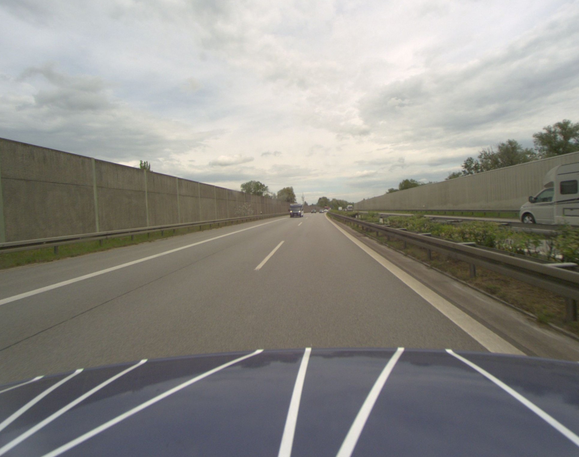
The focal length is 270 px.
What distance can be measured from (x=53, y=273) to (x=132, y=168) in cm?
1000

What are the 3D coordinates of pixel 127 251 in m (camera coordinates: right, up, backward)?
(-6.74, -0.93, -12.11)

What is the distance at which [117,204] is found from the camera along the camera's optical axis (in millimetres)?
15536

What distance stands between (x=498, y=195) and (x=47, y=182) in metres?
32.3

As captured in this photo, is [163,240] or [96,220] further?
[163,240]

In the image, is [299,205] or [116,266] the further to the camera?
[299,205]

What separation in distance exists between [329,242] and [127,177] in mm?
12188

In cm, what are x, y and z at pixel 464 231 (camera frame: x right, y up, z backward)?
(451, -8, -671)

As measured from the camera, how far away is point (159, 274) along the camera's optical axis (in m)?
7.59

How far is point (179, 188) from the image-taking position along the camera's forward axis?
22060 mm

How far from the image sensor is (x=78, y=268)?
29.4ft

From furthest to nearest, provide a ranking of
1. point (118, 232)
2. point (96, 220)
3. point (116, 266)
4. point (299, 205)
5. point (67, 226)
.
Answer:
point (299, 205), point (118, 232), point (96, 220), point (67, 226), point (116, 266)

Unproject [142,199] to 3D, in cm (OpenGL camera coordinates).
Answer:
(-896, 183, -1757)

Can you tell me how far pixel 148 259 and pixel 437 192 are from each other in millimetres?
38526

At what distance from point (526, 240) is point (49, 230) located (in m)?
15.6

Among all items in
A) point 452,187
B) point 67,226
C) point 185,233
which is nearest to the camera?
point 67,226

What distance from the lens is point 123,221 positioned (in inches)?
626

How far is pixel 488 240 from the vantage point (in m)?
5.58

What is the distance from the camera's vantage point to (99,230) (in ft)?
46.9

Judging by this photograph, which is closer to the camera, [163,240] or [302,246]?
[302,246]

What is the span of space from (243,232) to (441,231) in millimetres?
14558

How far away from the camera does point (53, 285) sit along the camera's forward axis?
6984mm

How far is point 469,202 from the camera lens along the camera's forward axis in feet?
97.1
